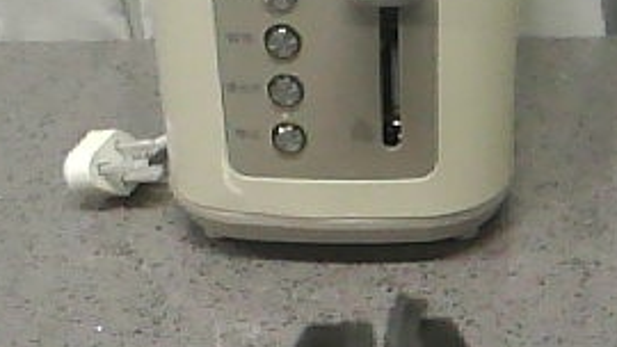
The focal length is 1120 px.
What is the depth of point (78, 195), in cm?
53.1
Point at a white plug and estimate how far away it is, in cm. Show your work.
Location: (110, 160)
Opposite edges: (115, 131), (115, 195)
Span in the image = 195 - 131 = 64 px
Physical span ≈ 2.9 cm
Distance = focal length × physical span / span in the image = 1120 × 2.9 / 64 = 50.8 cm
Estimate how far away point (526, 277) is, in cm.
46.1
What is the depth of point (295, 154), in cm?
44.3
